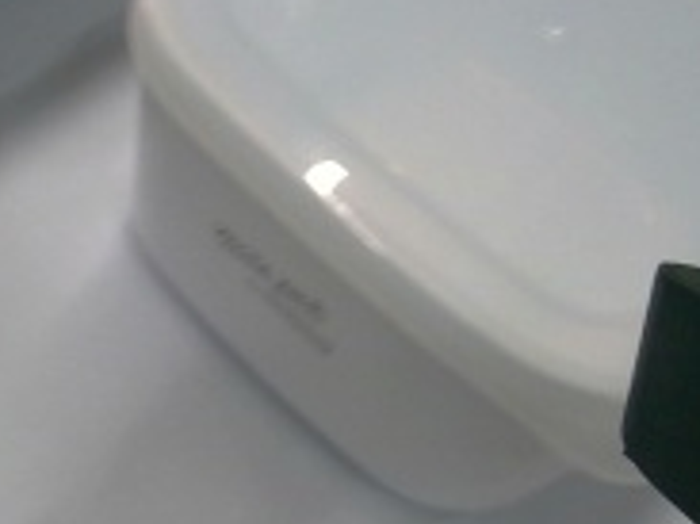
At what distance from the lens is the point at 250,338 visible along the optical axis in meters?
0.159

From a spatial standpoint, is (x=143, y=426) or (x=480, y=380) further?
(x=143, y=426)

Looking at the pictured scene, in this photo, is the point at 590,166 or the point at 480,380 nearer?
the point at 480,380

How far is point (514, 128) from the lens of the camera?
0.134 m

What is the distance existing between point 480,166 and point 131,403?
0.080m

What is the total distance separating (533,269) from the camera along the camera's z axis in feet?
0.395

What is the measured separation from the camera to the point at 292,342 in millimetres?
150

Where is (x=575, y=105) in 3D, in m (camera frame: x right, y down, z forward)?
(0.035, -0.025, 0.141)

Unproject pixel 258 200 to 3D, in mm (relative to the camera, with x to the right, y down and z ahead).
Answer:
(-14, -9, 124)

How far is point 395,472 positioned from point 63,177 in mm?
98

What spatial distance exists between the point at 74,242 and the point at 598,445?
11.3cm

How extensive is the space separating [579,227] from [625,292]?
0.011m

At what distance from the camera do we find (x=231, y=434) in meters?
0.161

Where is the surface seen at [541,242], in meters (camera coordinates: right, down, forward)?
(0.026, -0.002, 0.123)

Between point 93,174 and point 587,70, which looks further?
point 93,174

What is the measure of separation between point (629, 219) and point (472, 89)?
3.1 cm

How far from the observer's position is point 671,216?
134mm

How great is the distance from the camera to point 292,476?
0.160 metres

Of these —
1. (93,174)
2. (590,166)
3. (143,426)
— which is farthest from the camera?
(93,174)

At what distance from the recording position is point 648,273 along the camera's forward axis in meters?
0.127

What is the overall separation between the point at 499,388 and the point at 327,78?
5.3 cm

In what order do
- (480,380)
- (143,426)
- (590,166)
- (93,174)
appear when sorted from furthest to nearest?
1. (93,174)
2. (143,426)
3. (590,166)
4. (480,380)

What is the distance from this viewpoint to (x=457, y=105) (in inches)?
5.26
